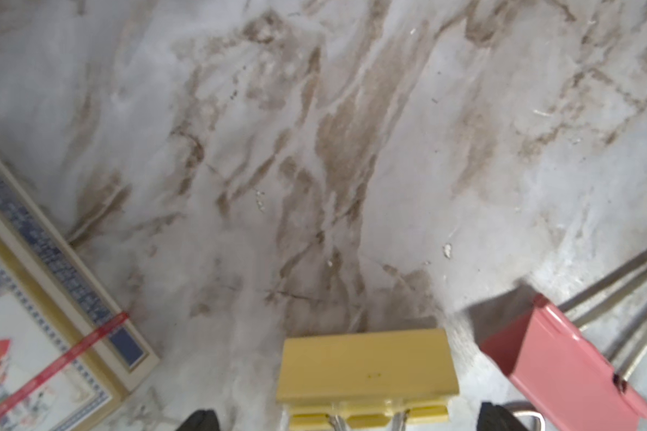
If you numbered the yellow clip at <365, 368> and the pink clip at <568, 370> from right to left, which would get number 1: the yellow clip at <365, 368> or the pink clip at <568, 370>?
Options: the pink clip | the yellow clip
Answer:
the pink clip
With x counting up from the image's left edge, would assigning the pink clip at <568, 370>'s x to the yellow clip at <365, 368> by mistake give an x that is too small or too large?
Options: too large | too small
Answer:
too large
